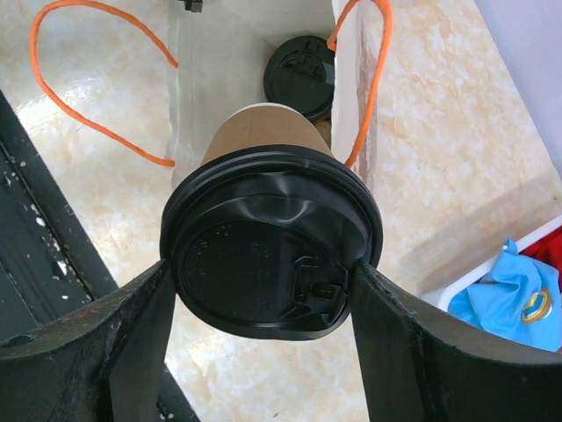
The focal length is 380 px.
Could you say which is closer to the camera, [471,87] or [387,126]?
[387,126]

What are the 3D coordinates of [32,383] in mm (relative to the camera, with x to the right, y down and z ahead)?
(-36, 25, 54)

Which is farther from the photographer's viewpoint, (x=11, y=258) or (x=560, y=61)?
(x=560, y=61)

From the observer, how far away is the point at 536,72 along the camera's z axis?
2.036 ft

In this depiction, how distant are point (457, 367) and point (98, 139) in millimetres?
497

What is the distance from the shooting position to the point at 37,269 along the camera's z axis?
0.442m

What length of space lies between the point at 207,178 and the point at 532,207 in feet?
2.252

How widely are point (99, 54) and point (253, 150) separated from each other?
448 mm

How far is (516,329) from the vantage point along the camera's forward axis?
0.477 m

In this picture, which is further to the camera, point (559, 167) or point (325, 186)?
point (559, 167)

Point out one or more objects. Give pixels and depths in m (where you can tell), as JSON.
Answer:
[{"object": "paper bag", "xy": [219, 71]}, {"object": "black lid", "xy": [270, 238], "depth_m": 0.131}]

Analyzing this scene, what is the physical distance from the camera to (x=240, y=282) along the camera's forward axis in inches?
5.50

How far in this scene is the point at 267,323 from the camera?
0.149 metres

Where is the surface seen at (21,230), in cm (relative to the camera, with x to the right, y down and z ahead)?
(-30.8, 2.3, 44.0)

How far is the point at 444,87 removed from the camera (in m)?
0.613

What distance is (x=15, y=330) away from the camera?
0.428 metres

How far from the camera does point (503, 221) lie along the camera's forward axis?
0.629 m

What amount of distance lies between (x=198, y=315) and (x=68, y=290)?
0.382 m
